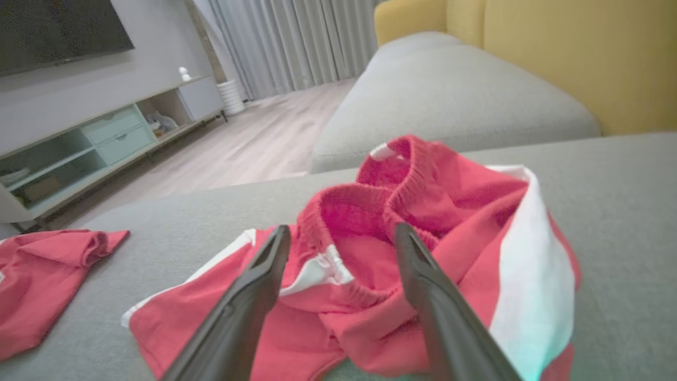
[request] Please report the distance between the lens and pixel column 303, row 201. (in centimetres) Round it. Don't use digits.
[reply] thirty-one centimetres
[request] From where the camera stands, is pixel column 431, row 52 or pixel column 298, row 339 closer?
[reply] pixel column 298, row 339
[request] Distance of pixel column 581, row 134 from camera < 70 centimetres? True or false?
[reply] true
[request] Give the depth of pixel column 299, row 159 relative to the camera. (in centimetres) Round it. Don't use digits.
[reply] one hundred forty-five centimetres
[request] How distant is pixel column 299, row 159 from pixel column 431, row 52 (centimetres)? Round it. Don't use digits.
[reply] eighty-two centimetres
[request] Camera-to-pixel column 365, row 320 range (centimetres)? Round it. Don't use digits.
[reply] twelve centimetres
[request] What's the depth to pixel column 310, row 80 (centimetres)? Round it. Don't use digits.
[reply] three hundred forty-four centimetres
